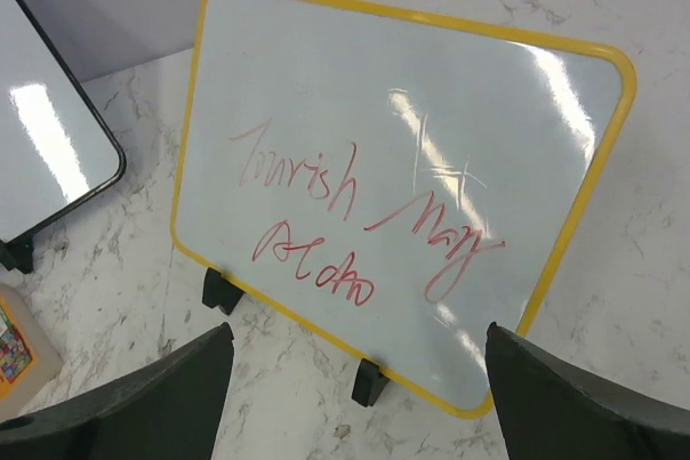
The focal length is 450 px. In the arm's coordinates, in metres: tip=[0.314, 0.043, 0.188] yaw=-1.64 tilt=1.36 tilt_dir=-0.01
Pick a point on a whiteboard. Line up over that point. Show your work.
Whiteboard: pixel (400, 218)
Going straight down, the gripper lands at: (431, 422)
Error right in the picture: about 0.002 m
Error up in the picture: about 0.105 m
Picture right, in the arm's axes = (cos(yaw), sin(yaw)) = (cos(-1.64), sin(-1.64)) = (-0.069, -0.998)
Picture up, in the arm's axes = (-sin(yaw), cos(yaw)) = (0.998, -0.069)
Move = error right * picture right + error up * picture up = 0.002 * (-0.069, -0.998) + 0.105 * (0.998, -0.069) = (0.105, -0.009) m
Target = tip + move = (0.314, 0.043) + (0.105, -0.009) = (0.419, 0.034) m
Length of the move = sqrt(0.105^2 + (-0.009)^2) = 0.105 m
Lined up already (within 0.02 m)? 0.105 >= 0.02, so no
